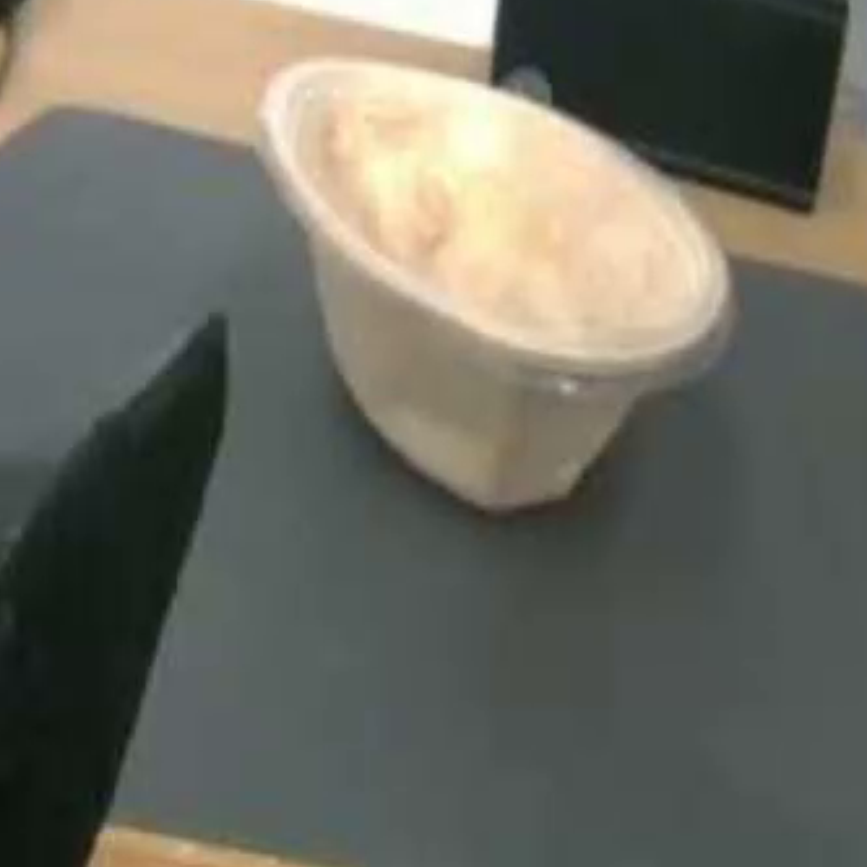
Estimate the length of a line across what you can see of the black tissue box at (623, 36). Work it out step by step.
Physical span ≈ 19.7 cm
Opposite edges: (498, 2), (834, 93)
Span in pixels = sqrt((834 - 498)^2 + (93 - 2)^2) = 348 px
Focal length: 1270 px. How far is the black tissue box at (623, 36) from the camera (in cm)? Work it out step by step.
Depth = focal length * physical span / span in pixels = 1270 * 19.7 / 348 = 71.9 cm
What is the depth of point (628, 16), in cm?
72.6
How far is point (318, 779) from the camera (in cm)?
31.4
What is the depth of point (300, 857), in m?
0.29
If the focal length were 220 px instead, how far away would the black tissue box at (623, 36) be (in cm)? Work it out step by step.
Depth = focal length * physical span / span in pixels = 220 * 19.7 / 348 = 12.5 cm
